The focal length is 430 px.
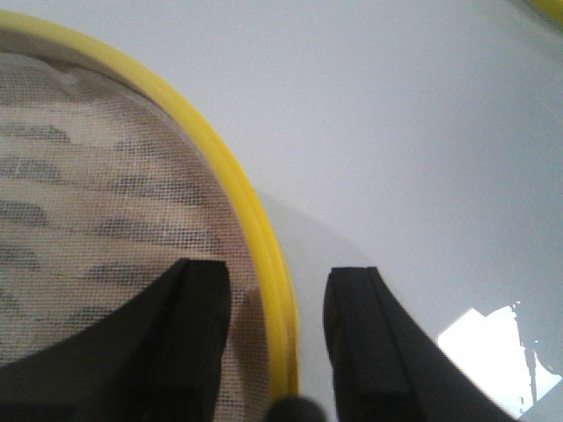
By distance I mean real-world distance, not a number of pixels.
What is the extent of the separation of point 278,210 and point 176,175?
6.6 cm

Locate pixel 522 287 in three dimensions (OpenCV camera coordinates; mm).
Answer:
(125, 50, 227)

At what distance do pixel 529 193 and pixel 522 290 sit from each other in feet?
0.172

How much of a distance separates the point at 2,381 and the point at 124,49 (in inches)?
9.51

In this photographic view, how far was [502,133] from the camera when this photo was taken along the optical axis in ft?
0.808

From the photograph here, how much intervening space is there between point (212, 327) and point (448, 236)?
0.176 metres

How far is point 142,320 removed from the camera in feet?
0.274

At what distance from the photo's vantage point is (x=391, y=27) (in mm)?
265

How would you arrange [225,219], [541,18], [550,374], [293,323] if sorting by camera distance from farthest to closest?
1. [541,18]
2. [550,374]
3. [225,219]
4. [293,323]

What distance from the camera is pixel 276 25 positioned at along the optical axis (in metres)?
0.268

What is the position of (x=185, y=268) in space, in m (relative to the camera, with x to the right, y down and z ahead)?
(-0.025, 0.020, 0.110)

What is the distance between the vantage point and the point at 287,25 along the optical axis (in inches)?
10.54

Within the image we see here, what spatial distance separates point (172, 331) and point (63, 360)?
0.070 feet

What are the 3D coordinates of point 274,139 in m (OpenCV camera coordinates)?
(-0.005, -0.030, 0.251)

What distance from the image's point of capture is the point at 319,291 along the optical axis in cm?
23.0

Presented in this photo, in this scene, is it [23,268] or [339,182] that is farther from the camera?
[339,182]

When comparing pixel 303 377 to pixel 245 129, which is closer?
pixel 303 377

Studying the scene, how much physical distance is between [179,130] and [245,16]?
12.6 centimetres

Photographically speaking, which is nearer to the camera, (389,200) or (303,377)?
(303,377)

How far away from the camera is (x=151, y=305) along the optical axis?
9.0cm

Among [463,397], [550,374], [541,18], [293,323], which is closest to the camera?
[463,397]

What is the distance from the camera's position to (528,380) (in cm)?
21.6

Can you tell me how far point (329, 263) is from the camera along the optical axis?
9.19 inches
